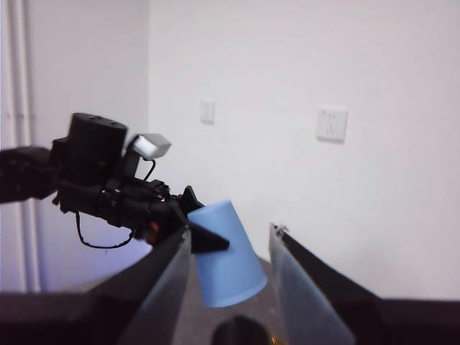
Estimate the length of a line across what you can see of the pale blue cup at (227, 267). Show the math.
True size ≈ 11.2 cm
Opposite edges: (207, 205), (239, 302)
Size in pixels = √((239 − 207)² + (302 − 205)²) = 102 px
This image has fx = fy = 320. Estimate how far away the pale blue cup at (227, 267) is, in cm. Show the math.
Distance = focal length × true size ÷ size in pixels = 320 × 11.2 ÷ 102 = 35.1 cm
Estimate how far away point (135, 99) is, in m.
1.412
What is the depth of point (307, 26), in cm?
90.9
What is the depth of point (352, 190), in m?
0.866
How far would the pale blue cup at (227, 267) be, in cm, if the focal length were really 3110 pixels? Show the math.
Distance = focal length × true size ÷ size in pixels = 3110 × 11.2 ÷ 102 = 341.5 cm
